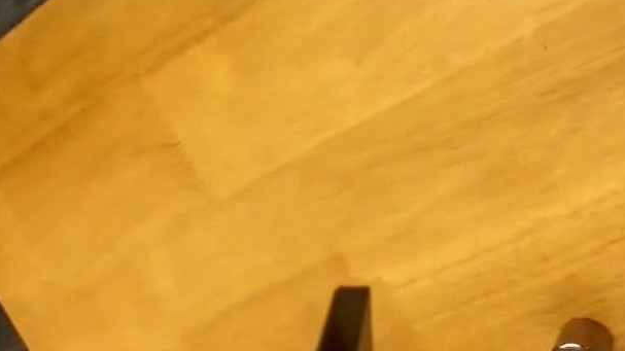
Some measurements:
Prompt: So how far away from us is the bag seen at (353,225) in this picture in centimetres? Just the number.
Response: bag not found

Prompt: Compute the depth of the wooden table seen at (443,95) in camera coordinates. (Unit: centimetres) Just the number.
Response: 36.1

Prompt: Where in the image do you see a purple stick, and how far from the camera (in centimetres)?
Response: not in this picture

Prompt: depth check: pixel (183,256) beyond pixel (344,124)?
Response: yes

